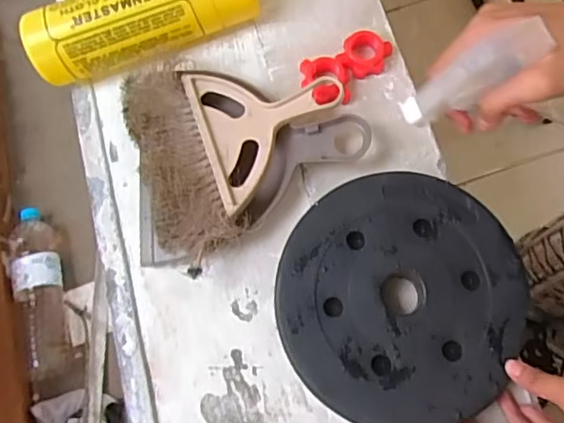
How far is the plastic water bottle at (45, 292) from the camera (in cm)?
107.6
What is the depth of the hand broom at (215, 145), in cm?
46.9
